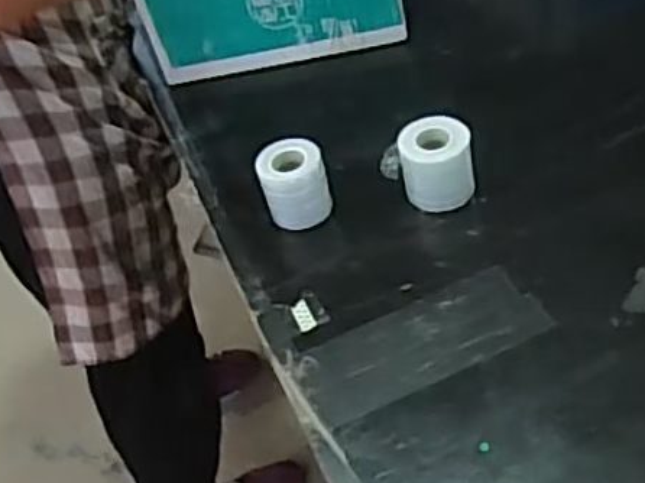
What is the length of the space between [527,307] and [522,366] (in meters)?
0.062

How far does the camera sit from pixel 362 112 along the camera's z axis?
102.6cm

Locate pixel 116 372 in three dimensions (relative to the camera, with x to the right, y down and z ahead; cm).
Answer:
(-28.7, 18.4, 125.6)

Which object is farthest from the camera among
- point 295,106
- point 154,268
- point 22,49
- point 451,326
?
point 154,268

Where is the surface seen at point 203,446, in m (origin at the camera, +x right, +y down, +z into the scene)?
(-0.188, 0.327, 1.410)

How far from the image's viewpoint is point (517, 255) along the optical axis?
76.6 cm

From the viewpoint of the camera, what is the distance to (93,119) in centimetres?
99.7

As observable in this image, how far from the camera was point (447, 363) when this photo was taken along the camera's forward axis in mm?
692

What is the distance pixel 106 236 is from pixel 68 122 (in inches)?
5.69

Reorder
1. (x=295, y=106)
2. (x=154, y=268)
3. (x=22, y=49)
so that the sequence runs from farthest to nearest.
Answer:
1. (x=154, y=268)
2. (x=295, y=106)
3. (x=22, y=49)

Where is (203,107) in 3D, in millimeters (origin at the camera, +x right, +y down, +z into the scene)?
(-136, -154, 1018)

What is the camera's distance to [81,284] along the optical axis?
3.488 feet

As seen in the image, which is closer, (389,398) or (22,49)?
(389,398)

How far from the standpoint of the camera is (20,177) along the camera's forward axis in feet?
3.211

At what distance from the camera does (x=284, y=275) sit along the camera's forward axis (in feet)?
2.632

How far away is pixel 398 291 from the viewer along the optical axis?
2.494ft

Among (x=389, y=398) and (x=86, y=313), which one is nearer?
(x=389, y=398)

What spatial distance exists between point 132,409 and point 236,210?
530 mm

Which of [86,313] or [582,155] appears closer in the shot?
[582,155]

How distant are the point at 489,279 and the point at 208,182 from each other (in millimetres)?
320

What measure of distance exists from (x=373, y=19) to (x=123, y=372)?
0.617 m

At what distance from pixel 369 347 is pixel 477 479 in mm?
150

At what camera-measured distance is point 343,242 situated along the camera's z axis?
832 millimetres
